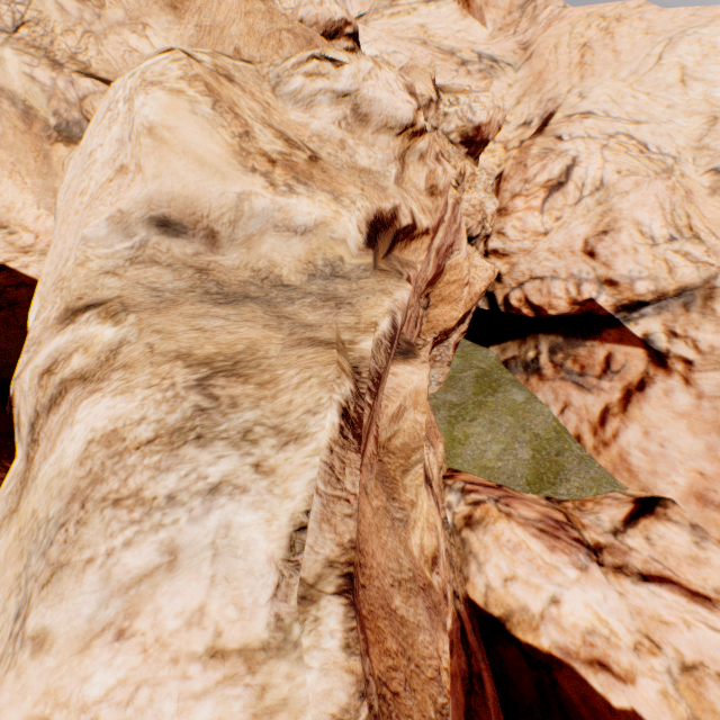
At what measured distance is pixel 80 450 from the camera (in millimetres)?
1882

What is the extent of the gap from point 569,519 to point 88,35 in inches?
810

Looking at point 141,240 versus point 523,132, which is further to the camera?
point 523,132

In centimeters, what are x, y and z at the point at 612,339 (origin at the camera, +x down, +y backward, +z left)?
(-72, -1251, -878)

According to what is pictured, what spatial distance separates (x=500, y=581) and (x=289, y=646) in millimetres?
9021

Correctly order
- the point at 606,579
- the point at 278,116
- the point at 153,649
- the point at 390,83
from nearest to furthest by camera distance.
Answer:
the point at 153,649 < the point at 278,116 < the point at 390,83 < the point at 606,579

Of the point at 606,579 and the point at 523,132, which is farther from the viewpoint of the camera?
the point at 523,132

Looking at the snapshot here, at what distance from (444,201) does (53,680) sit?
8.47m

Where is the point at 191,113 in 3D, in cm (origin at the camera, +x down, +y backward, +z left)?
(-281, -409, 191)

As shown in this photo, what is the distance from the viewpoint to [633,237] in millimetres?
11328

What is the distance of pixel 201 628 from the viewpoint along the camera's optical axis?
1.41 metres

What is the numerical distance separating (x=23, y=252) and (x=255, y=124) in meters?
9.95

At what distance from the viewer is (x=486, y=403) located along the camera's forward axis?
14.9 metres

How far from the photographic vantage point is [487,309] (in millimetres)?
17266

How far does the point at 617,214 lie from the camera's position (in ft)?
39.4

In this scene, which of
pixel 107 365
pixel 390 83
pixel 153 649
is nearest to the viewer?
pixel 153 649

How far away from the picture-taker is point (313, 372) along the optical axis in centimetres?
208

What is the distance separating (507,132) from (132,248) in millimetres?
20109

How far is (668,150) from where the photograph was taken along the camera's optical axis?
12875mm

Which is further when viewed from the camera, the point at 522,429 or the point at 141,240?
the point at 522,429

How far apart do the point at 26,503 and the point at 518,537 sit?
10076 mm

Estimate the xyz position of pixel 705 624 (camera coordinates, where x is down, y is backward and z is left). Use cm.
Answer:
(626, -850, -817)

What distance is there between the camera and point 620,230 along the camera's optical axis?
461 inches
